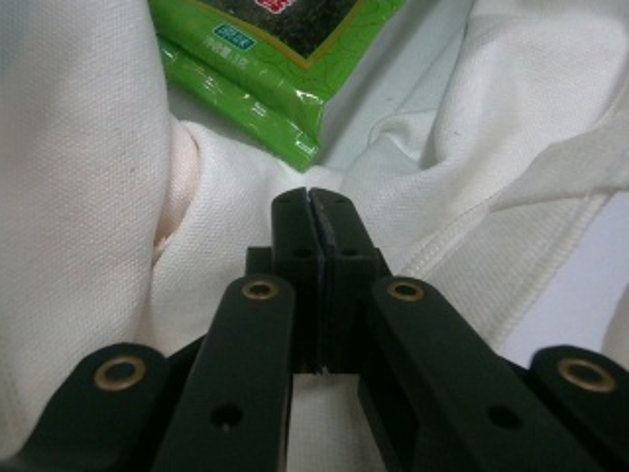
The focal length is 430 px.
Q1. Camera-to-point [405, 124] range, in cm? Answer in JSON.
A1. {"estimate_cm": 15.3}

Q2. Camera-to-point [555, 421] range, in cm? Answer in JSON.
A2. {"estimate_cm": 5.2}

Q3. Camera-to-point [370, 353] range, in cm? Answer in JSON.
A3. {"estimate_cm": 7.9}

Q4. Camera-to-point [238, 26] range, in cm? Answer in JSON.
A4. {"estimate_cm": 13.9}

